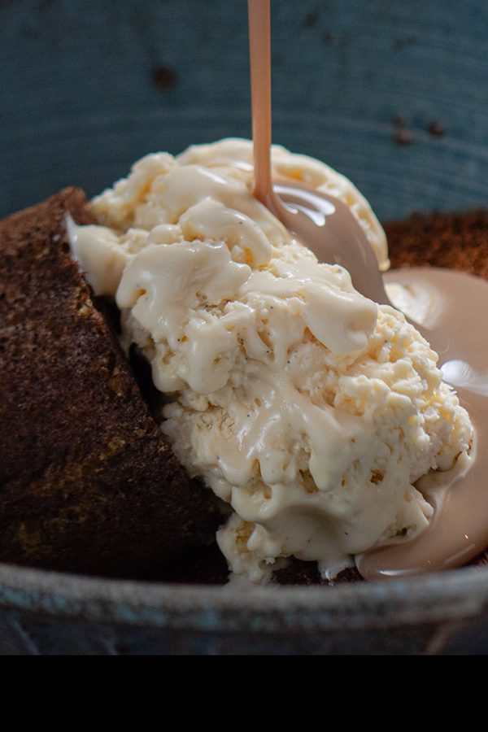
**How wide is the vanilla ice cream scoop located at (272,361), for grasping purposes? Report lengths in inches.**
approx. 1.8 inches

